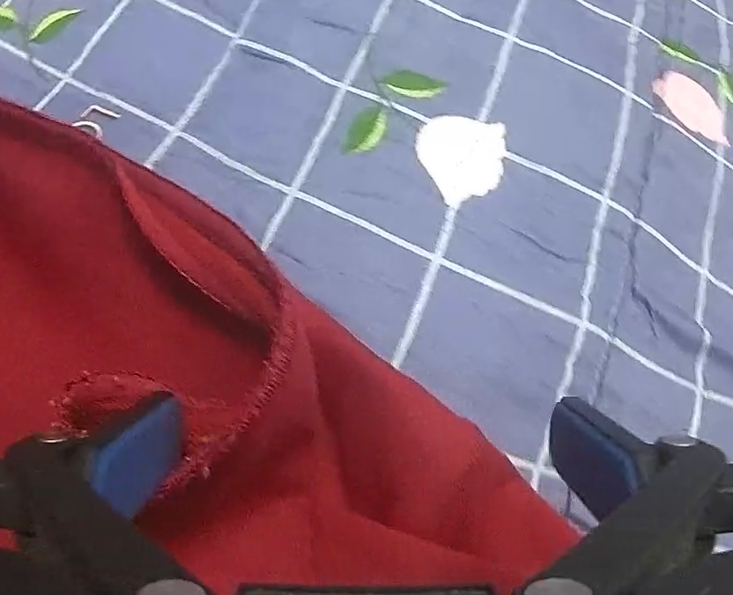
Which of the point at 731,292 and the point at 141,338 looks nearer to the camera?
the point at 141,338

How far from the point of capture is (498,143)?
30.0 centimetres

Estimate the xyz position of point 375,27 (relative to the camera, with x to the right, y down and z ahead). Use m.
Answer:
(0.005, -0.138, 0.318)

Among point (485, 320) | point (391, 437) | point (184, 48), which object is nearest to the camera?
point (391, 437)

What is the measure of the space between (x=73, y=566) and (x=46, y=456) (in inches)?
1.13

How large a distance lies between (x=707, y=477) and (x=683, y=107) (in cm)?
30.2

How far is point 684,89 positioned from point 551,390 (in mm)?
199

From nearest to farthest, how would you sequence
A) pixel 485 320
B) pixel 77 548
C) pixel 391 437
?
pixel 77 548 < pixel 391 437 < pixel 485 320

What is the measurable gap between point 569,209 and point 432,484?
15.1 centimetres

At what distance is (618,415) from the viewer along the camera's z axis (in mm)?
258

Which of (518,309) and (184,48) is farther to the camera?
(184,48)

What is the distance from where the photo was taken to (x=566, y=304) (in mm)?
275

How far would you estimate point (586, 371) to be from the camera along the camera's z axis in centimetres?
26.4

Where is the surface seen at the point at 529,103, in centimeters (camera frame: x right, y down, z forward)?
(8.1, -9.5, 31.0)

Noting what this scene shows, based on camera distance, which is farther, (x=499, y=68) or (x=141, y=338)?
(x=499, y=68)

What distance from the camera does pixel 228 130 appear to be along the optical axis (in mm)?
292

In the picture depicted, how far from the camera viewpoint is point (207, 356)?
21.6 cm

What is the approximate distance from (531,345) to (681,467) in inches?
7.15

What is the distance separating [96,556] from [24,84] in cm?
29.6

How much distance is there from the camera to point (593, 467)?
4.44 inches

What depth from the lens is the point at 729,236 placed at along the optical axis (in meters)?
0.296

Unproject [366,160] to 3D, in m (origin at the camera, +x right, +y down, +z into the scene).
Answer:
(0.000, -0.061, 0.291)

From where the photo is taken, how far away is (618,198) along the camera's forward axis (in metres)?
0.297
